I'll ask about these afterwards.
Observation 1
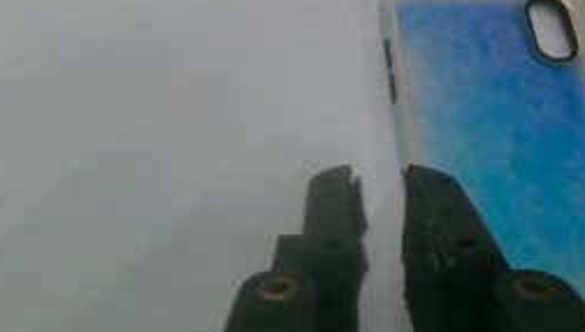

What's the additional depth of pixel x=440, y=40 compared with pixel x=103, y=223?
0.035m

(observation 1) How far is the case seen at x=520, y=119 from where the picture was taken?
0.156m

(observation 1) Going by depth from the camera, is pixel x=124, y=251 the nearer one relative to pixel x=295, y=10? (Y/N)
Y

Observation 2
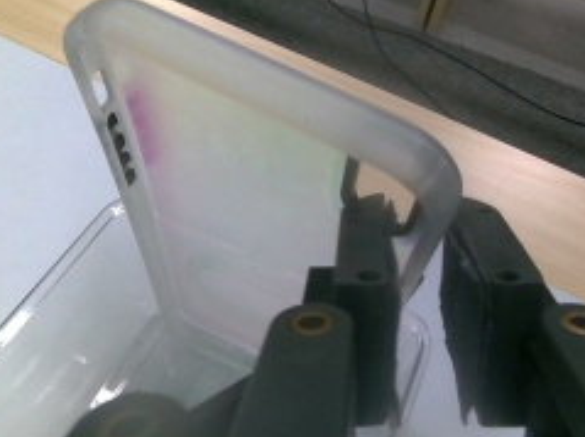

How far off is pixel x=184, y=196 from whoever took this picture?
0.116m

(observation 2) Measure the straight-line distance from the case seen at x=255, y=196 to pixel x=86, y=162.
0.179m

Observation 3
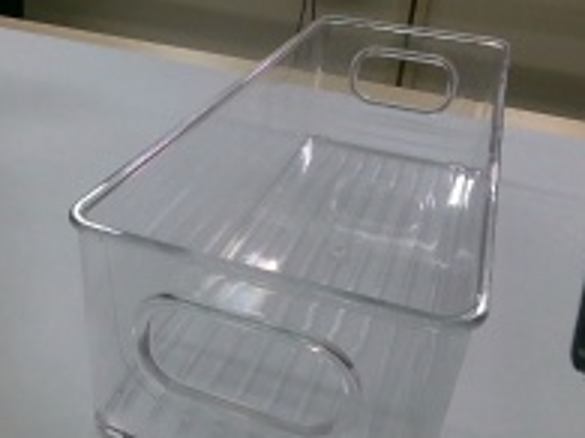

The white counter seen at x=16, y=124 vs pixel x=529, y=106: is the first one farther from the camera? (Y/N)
N

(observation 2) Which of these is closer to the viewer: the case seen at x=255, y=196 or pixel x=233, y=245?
the case seen at x=255, y=196

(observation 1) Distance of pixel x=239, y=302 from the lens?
0.069m

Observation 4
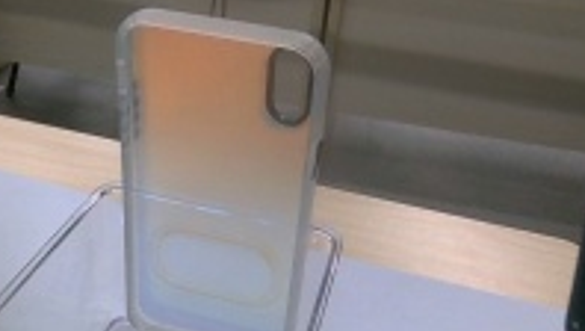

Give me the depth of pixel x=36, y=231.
0.336m

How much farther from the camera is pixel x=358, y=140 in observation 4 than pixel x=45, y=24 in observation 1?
1.783m

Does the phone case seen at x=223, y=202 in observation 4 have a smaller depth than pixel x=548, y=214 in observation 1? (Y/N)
N

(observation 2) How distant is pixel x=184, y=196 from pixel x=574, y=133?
1.427m

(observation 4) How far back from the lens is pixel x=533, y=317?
0.323m

